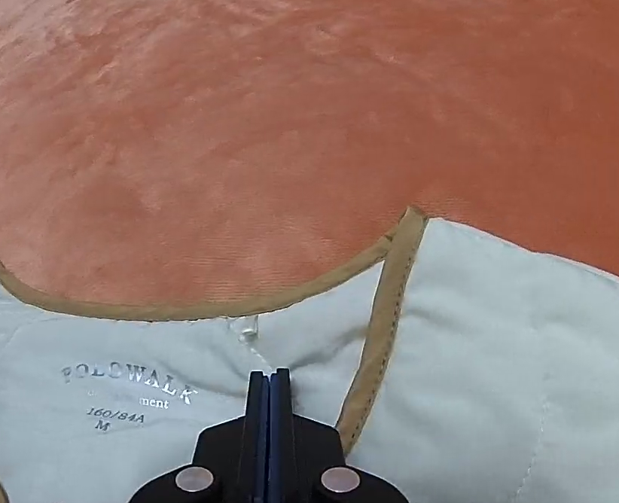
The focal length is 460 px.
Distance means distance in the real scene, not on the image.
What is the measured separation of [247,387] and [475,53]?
17.5 centimetres

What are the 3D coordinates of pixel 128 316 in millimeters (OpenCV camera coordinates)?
(-55, 20, 134)

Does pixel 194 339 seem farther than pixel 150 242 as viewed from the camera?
No

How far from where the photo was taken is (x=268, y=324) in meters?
0.124

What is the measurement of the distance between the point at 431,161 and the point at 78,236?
0.425 feet

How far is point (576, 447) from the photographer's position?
91 mm

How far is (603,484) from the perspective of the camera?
84mm

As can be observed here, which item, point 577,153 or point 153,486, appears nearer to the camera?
point 153,486

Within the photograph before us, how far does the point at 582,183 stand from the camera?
14.1 cm

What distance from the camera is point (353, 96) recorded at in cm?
18.3

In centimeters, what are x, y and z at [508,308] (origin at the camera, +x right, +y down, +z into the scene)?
(5.2, 1.4, 11.4)

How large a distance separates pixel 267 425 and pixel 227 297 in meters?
0.048

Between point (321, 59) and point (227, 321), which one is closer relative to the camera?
point (227, 321)

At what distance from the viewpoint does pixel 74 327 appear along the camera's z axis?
0.133 m

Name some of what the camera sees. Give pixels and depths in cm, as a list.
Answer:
- tan binding (196, 306): 13.2 cm
- printed size label (128, 393): 11.7 cm
- cream quilted jacket (542, 370): 10.3 cm

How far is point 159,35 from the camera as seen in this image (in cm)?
25.1

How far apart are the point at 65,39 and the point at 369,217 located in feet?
0.925

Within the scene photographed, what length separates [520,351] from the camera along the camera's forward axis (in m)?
0.107
